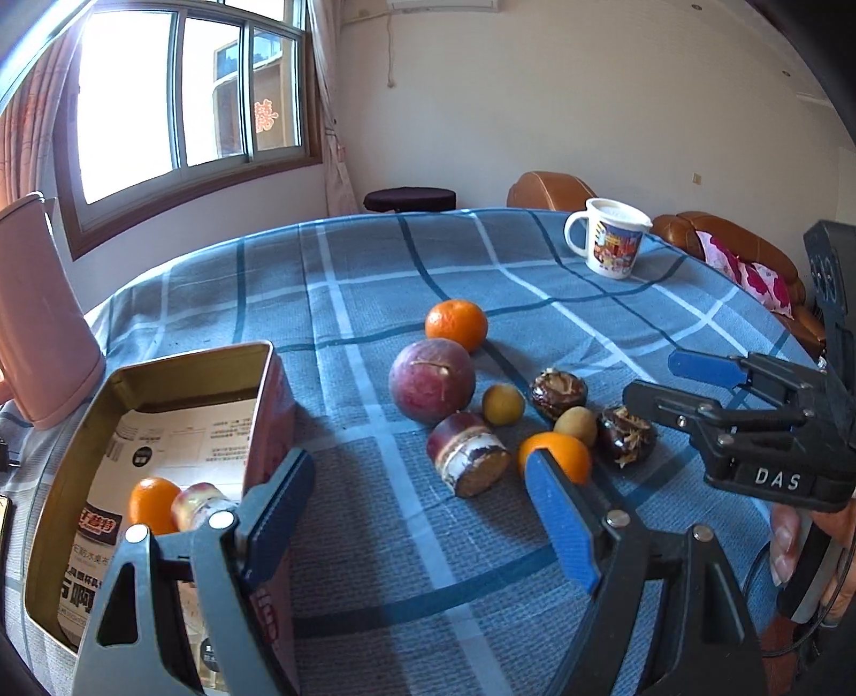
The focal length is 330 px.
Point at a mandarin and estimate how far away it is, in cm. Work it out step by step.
Position in the image: (457, 324)
Edges: (429, 311), (486, 334)
Span in pixels = √((486 - 429)² + (334 - 311)²) = 61 px
Physical span ≈ 4.7 cm
Distance from the camera = focal length × physical span / span in pixels = 330 × 4.7 / 61 = 25.4 cm
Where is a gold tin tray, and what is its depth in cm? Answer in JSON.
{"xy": [267, 369], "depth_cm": 16.5}
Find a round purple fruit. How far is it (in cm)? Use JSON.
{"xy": [430, 380], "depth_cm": 17.0}
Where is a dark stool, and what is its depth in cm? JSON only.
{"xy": [409, 199], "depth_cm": 181.4}
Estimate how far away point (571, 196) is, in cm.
115.6
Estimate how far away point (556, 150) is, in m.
1.84
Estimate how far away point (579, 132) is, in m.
1.71
